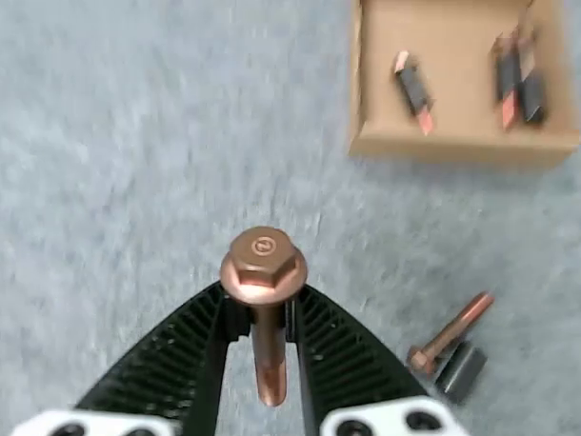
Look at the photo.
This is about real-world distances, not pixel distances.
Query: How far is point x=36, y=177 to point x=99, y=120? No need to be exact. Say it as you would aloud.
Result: six centimetres
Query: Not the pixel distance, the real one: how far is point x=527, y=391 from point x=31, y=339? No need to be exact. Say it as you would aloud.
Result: thirty-two centimetres
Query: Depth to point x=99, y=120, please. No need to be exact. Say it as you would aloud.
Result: thirty-two centimetres
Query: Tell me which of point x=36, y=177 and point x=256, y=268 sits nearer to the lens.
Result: point x=256, y=268
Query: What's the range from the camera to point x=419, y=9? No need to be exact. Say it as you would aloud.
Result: thirty-five centimetres
